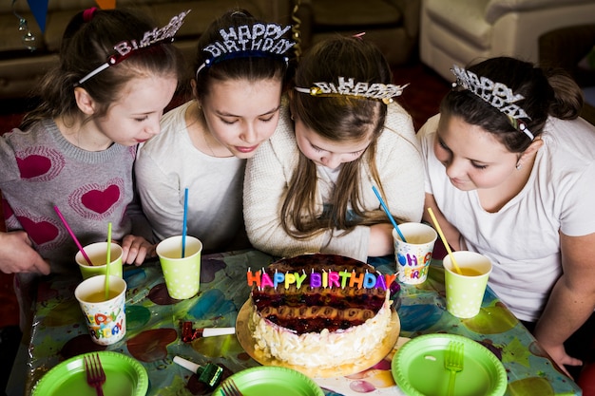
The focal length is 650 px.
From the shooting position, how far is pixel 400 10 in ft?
17.4

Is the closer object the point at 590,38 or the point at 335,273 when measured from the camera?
the point at 335,273

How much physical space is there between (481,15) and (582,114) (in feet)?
7.53

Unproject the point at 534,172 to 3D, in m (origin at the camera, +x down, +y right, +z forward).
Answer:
(-0.07, 0.62, 1.67)

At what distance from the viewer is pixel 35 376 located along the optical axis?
1249mm

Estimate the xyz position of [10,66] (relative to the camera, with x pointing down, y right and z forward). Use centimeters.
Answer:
(-93, -203, 456)

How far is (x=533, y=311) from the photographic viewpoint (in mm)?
1890

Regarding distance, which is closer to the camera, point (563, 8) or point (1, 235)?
point (1, 235)

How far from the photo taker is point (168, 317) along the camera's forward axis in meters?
1.41

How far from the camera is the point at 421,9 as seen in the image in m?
5.23

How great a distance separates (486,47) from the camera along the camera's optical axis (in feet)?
14.3

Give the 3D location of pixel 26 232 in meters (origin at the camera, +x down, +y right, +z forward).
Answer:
(0.09, -0.72, 1.72)

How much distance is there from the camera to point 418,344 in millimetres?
1291

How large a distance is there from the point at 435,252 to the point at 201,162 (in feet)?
2.31

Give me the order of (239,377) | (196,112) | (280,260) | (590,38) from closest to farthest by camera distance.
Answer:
1. (239,377)
2. (280,260)
3. (196,112)
4. (590,38)

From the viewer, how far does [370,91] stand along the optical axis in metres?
1.55

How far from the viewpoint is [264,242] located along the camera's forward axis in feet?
5.42

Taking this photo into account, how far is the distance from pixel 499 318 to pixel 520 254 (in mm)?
459

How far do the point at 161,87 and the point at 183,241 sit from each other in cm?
39

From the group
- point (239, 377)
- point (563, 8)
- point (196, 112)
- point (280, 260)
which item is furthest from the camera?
point (563, 8)

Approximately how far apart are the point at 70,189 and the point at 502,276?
4.03 ft

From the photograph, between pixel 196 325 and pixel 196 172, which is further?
pixel 196 172

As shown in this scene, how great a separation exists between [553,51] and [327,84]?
81.8 inches
